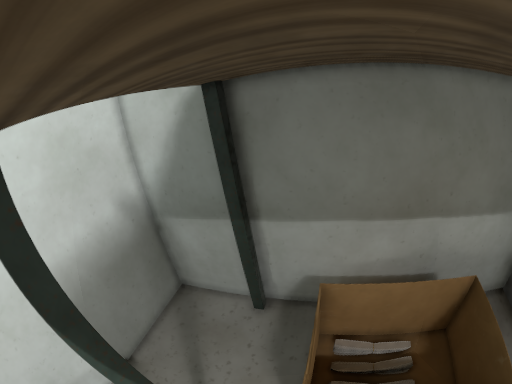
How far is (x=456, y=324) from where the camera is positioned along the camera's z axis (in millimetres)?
447

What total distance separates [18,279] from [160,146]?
615 millimetres

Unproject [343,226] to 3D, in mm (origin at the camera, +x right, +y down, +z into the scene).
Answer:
(247, 97, 626)

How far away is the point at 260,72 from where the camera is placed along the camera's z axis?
0.490 m

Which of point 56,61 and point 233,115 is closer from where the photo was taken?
point 56,61

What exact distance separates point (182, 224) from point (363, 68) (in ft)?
2.423

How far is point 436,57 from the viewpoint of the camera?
0.264m

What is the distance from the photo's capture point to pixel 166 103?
61.8cm

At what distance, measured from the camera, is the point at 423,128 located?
1.470 ft

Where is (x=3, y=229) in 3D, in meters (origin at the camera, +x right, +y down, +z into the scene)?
(-0.218, 0.032, 0.116)

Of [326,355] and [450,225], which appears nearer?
[450,225]

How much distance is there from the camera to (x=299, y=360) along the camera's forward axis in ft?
1.914

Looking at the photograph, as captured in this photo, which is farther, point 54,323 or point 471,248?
point 471,248

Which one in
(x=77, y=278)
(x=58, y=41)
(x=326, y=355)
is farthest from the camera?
(x=326, y=355)

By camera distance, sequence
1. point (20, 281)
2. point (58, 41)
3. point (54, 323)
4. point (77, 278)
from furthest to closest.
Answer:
1. point (77, 278)
2. point (54, 323)
3. point (20, 281)
4. point (58, 41)

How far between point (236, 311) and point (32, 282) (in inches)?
30.68

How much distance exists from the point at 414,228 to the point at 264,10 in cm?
67.2

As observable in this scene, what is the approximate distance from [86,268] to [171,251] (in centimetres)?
39.1

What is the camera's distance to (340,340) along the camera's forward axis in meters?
0.585

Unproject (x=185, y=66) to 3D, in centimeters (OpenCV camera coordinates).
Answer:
(-8.0, -14.3, 23.3)

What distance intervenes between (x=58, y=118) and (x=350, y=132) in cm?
76.6

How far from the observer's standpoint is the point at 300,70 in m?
0.484

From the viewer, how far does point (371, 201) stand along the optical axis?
1.868ft
